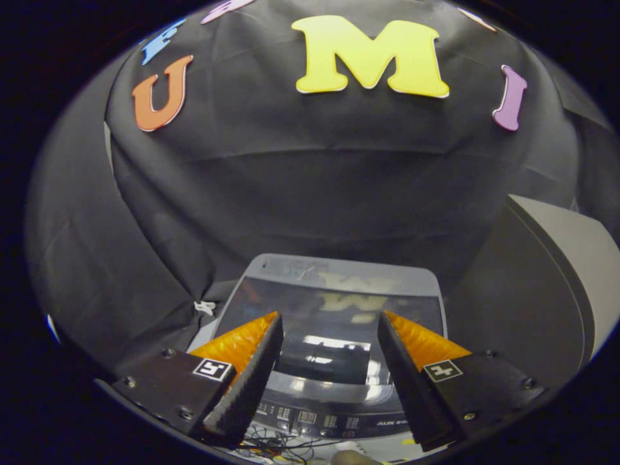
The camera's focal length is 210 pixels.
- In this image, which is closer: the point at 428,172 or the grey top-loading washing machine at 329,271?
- the grey top-loading washing machine at 329,271
